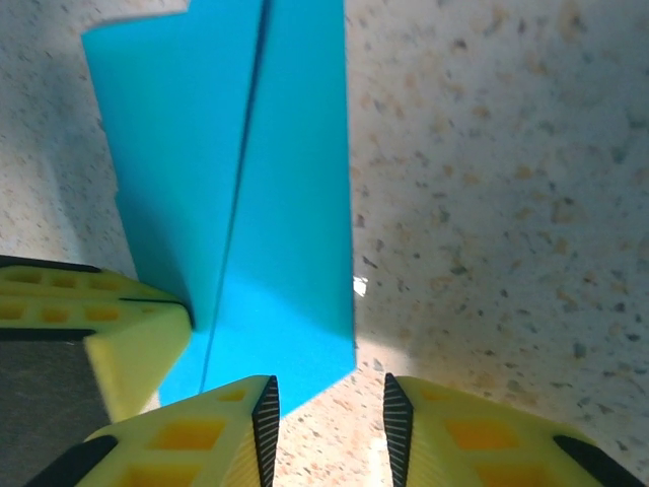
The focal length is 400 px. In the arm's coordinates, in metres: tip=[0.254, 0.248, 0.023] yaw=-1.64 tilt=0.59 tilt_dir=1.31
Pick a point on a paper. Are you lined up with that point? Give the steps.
Paper: pixel (264, 203)
Spot straight below the gripper: (364, 360)
Gap right in the image ≈ -0.030 m
Gap up in the image ≈ 0.040 m
Image right, in the arm's axes = (cos(yaw), sin(yaw)) = (cos(-1.64), sin(-1.64)) = (-0.069, -0.998)
Image up, in the arm's axes = (-sin(yaw), cos(yaw)) = (0.998, -0.069)
Move = gap right × image right + gap up × image up = -0.030 × (-0.069, -0.998) + 0.040 × (0.998, -0.069) = (0.042, 0.027) m
Goal = tip + move = (0.254, 0.248) + (0.042, 0.027) = (0.296, 0.275) m
Length of the move = √(0.042² + 0.027²) = 0.050 m
Lined up (within 0.02 m)? 0.050 ≥ 0.02, so no
